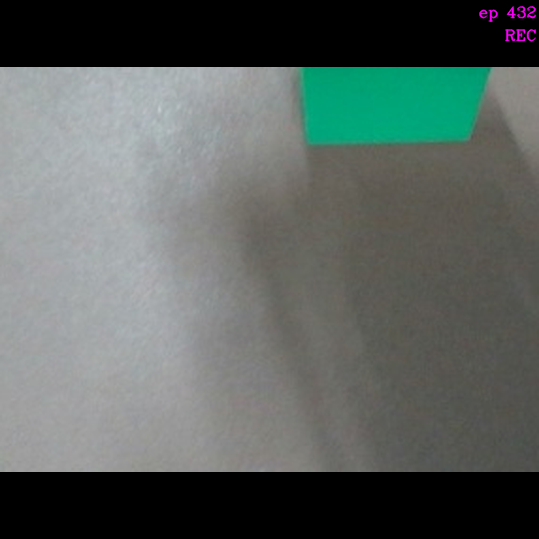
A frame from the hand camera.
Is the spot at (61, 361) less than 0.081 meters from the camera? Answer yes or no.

no

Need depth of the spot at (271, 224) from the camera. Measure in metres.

0.18

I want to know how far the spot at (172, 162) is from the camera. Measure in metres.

0.18

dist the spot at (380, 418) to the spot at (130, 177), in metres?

0.08

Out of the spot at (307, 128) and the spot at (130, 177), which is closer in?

spot at (307, 128)

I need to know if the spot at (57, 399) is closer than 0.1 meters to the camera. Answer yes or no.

no

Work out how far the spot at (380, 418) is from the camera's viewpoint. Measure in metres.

0.17

